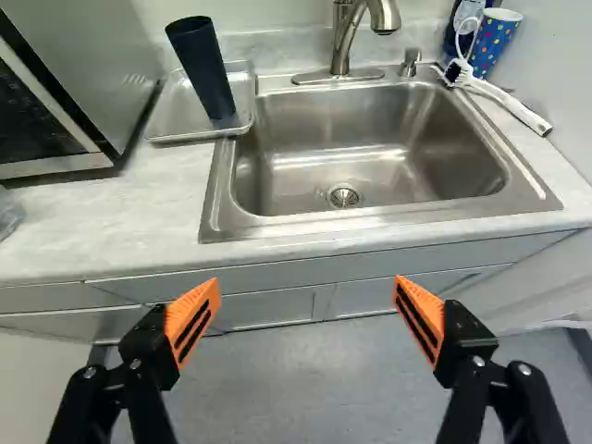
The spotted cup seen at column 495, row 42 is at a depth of 0.51 metres.
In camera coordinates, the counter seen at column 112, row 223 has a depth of 0.39 metres.
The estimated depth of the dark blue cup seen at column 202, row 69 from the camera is 0.44 metres.
